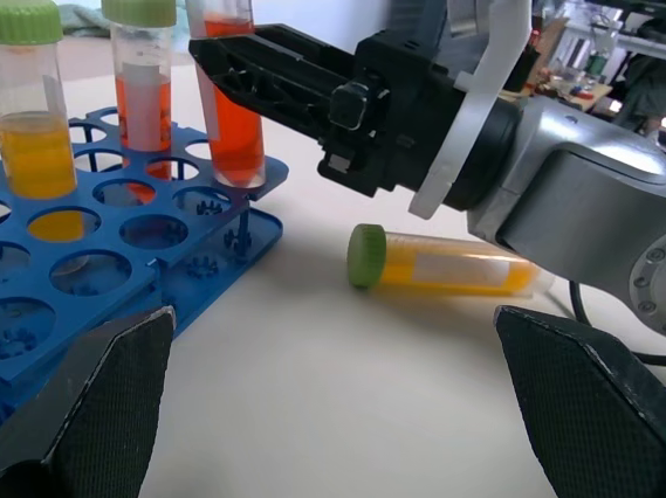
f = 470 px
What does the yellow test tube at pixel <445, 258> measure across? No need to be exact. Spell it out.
Three centimetres.
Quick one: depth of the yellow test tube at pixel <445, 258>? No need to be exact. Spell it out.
Twenty-five centimetres.
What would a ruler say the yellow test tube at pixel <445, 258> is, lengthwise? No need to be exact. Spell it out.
Eleven centimetres.
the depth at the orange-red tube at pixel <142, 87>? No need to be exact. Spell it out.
Twenty-three centimetres.
